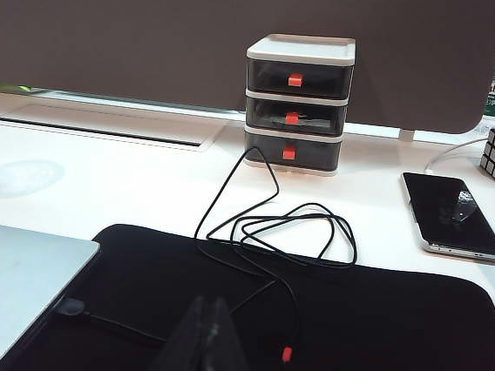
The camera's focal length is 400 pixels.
Query: would 6 inches of forward travel leave the gripper short of the phone
Return JSON.
Result: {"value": true}
Query: Do we move right or left to line up with the phone? Return JSON.
Result: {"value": "right"}
Query: Give the along-axis distance from the fingertip plane to the laptop. Use inches. Return JSON.
Result: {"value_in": 5}
Query: do i go right to grab the laptop? Return JSON.
Result: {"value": false}
